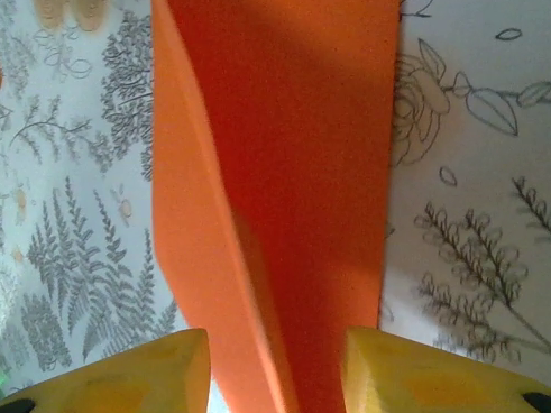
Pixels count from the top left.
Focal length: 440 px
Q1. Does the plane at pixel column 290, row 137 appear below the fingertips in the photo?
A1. no

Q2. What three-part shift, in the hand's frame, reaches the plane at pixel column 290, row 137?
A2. 0.4cm right; 3.3cm up; 4.1cm forward

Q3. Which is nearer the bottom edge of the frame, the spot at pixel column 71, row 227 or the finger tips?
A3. the finger tips

